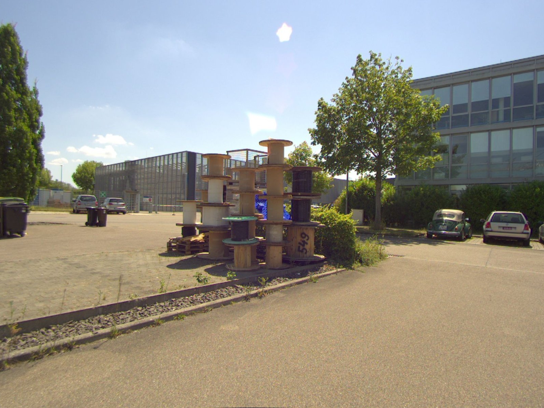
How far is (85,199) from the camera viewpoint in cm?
2805

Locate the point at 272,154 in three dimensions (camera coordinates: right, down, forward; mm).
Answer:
(-6, -1098, 7692)

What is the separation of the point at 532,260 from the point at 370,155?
1223 centimetres

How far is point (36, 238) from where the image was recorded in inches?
423

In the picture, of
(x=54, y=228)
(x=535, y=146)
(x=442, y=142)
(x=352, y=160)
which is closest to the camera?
(x=54, y=228)

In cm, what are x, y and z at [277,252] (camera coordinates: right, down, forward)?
(12, 108, 777)

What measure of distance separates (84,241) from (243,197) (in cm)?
580

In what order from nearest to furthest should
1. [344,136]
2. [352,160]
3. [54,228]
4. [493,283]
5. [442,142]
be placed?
1. [493,283]
2. [54,228]
3. [344,136]
4. [352,160]
5. [442,142]

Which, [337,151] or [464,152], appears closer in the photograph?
[337,151]

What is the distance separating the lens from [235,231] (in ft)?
24.0

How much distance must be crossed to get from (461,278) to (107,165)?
72246 mm

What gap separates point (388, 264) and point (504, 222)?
954 cm

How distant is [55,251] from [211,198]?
4.25 m

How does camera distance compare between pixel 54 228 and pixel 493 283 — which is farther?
pixel 54 228

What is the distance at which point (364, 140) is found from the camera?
1943 cm

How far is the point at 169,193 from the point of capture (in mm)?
53124

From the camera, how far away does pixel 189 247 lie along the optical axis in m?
9.18

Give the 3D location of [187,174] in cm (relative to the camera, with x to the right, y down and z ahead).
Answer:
(-1314, -436, 5110)

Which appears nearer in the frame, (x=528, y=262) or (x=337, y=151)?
(x=528, y=262)

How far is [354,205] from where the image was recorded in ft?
82.3

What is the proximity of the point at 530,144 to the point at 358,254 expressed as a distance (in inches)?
828

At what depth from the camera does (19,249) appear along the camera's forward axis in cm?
849

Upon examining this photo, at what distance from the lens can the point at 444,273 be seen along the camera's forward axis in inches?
304
